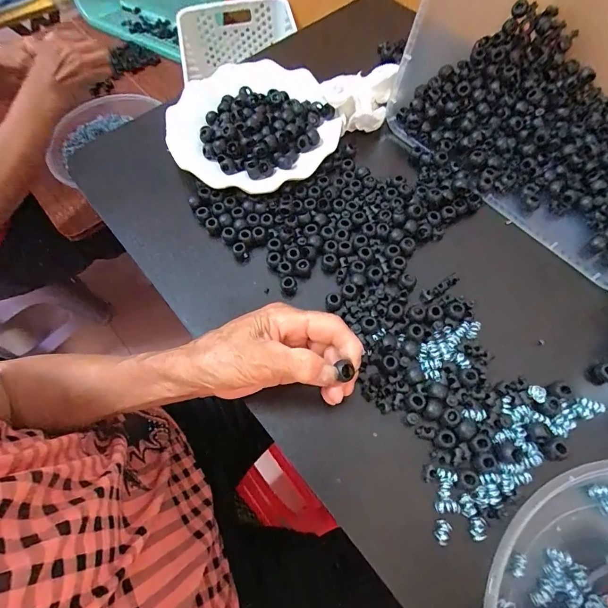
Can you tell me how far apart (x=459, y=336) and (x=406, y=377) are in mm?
61

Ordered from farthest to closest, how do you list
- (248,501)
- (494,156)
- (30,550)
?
(248,501) > (494,156) > (30,550)

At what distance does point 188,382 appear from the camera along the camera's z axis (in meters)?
0.272

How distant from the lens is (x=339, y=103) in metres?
0.390

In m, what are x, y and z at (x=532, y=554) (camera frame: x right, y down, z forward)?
(0.155, 0.170, 0.255)

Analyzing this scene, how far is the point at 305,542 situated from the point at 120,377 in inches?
12.86

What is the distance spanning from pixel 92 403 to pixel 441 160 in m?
0.398

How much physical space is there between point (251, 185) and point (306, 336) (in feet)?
0.609

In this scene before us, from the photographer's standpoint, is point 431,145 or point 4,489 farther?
point 431,145

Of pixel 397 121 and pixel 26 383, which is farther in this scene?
pixel 397 121

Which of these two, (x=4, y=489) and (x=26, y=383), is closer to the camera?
(x=4, y=489)

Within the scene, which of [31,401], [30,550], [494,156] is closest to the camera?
[30,550]

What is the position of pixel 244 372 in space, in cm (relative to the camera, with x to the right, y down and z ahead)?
(-4.0, 4.5, 25.0)

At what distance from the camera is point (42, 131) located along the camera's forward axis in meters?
0.575

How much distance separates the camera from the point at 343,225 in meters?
0.361

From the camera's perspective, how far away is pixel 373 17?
565 millimetres

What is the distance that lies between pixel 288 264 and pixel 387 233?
0.098 metres

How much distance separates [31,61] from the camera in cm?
72.5

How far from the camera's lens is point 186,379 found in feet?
0.888

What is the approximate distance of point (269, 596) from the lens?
436mm

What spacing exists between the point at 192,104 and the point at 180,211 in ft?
0.415

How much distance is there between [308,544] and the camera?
46.9 centimetres

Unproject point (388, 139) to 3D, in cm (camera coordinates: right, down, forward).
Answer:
(9.3, -18.1, 41.5)
